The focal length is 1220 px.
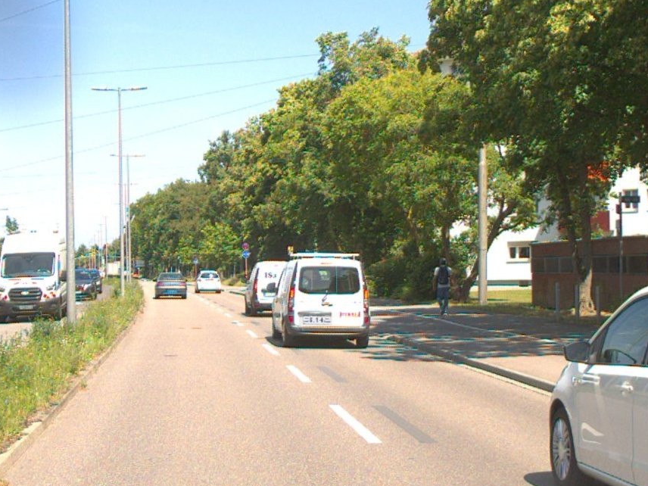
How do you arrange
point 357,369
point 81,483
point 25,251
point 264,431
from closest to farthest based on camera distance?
point 81,483 < point 264,431 < point 357,369 < point 25,251

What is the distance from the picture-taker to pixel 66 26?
22.9 meters

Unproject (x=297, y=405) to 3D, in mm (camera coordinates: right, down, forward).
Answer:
(-304, 1786, 14105)

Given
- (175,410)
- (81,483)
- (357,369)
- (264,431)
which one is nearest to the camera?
(81,483)

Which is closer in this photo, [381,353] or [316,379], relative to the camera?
[316,379]

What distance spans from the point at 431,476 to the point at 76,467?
2762 millimetres

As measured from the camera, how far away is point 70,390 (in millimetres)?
14425

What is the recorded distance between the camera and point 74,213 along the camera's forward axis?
908 inches

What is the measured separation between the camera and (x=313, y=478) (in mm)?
9221

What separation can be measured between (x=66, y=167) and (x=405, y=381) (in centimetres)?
884

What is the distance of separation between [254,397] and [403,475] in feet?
19.4

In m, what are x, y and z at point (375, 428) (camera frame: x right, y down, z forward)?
(0.51, 1.74, 12.10)

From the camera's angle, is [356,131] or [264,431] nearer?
[264,431]

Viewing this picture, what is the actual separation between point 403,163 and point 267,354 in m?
23.6

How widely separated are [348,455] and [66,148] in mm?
13856

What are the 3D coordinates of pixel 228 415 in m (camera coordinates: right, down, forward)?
(-1.03, 1.76, 13.08)

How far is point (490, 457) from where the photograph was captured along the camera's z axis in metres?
10.2

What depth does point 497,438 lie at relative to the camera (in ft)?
37.4

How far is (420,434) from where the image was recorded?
37.9 feet

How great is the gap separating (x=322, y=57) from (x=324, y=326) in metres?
42.8

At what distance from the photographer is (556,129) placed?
27835 millimetres

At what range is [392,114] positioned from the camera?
1873 inches
